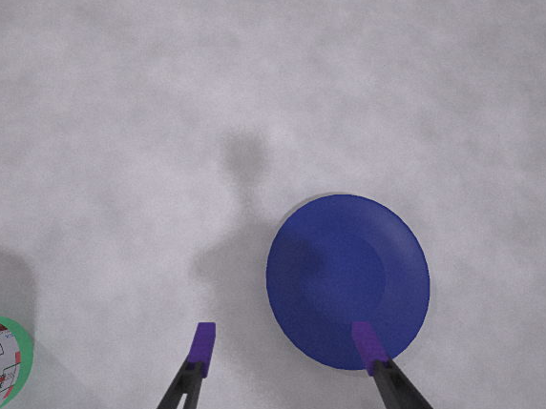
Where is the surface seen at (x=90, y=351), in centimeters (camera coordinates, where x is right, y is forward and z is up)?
(-14.2, 24.3, -11.4)

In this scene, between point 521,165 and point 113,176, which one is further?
point 521,165

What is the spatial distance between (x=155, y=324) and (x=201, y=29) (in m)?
0.290

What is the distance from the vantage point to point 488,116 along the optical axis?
1.115ft

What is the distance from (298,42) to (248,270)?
0.245 meters

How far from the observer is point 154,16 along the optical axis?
314mm

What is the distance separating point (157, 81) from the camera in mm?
299

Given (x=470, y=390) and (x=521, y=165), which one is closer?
(x=470, y=390)

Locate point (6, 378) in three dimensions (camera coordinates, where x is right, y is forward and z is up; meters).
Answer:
(-0.178, 0.209, -0.117)

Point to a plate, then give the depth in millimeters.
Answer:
(346, 278), 277 millimeters

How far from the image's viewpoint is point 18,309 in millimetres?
242

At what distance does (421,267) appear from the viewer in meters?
0.272

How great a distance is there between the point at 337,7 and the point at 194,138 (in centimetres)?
22.7

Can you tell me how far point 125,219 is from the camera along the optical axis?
0.876 feet

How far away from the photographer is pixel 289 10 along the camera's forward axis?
337mm

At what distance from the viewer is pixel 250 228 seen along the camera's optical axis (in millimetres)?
279

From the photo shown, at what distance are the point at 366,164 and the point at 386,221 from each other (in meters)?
0.063
